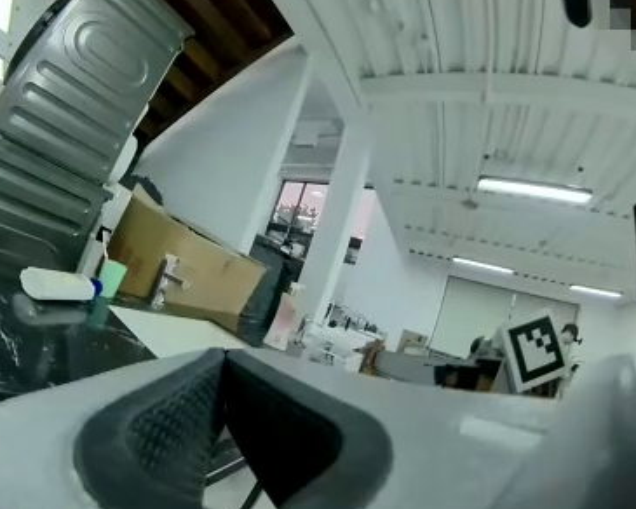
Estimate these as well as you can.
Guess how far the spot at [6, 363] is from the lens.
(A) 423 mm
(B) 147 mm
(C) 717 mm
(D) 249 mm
B
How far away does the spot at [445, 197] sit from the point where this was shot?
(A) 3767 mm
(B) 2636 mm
A
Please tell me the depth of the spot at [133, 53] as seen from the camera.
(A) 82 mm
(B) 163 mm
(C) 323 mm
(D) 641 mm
D
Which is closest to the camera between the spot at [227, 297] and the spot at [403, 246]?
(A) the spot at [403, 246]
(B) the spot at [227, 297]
B
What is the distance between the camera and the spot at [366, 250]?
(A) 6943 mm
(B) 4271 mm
A
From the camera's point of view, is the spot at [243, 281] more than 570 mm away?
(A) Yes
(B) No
A
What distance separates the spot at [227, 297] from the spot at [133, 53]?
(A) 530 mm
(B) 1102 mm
B
